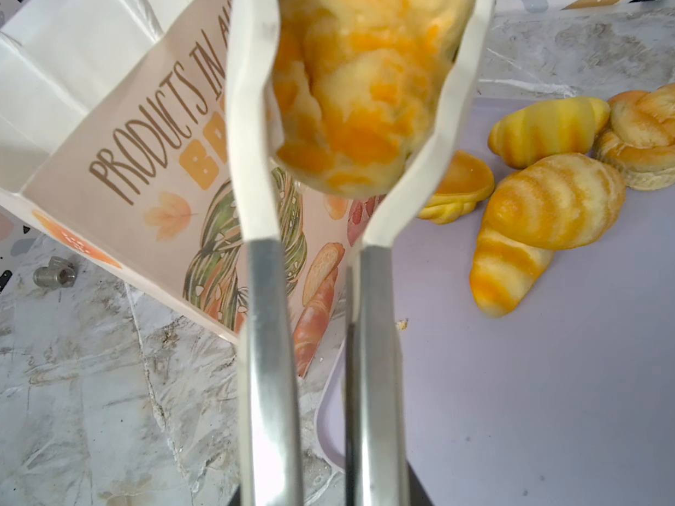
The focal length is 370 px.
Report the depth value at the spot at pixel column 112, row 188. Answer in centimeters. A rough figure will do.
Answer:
It's roughly 13 cm from the lens.
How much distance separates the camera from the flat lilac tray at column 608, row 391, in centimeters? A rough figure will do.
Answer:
26 cm, roughly.
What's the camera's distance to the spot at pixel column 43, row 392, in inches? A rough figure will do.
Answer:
Looks like 16 in.
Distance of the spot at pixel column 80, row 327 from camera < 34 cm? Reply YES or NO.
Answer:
NO
